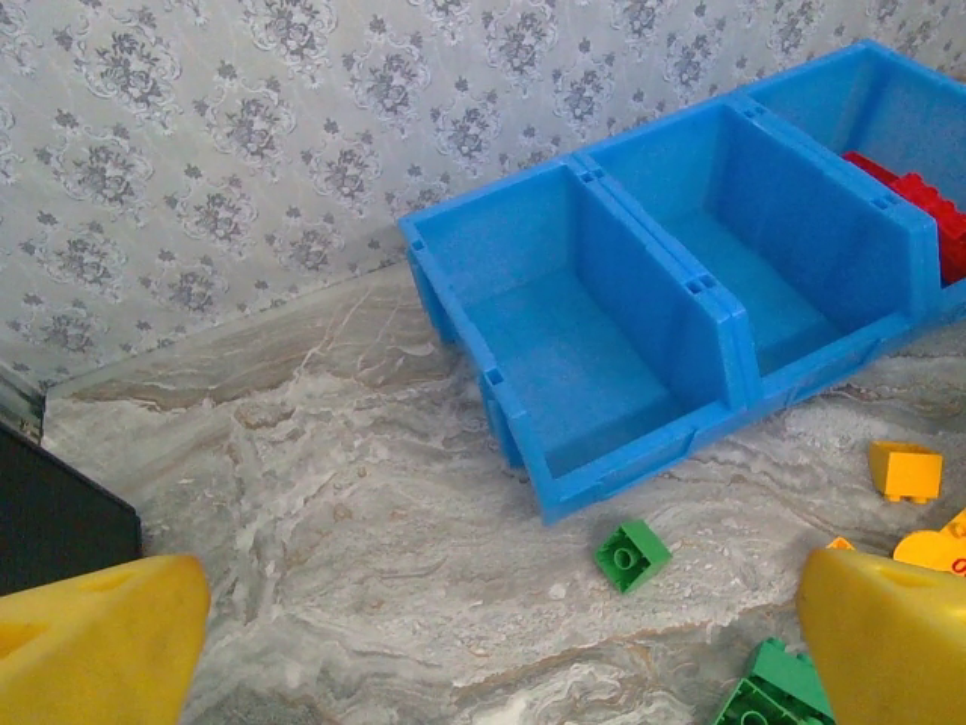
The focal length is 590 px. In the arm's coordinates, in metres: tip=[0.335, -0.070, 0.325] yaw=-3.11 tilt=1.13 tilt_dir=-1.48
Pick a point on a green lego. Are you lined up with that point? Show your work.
Green lego: at (631, 555)
Spot straight below the gripper: below the image
Offset right in the image ~ 0.049 m
Offset up in the image ~ 0.109 m
Image right, in the arm's axes = (cos(yaw), sin(yaw)) = (cos(-3.11), sin(-3.11)) = (-1.000, -0.032)
Image up, in the arm's axes = (-sin(yaw), cos(yaw)) = (0.032, -1.000)
Move = offset right * image right + offset up * image up = 0.049 * (-1.000, -0.032) + 0.109 * (0.032, -1.000) = (-0.046, -0.111) m
Goal = tip + move = (0.335, -0.070) + (-0.046, -0.111) = (0.289, -0.181) m
Distance to move = sqrt((-0.046)**2 + (-0.111)**2) = 0.120 m
Lined up (within 0.02 m)? 0.120 >= 0.02, so no
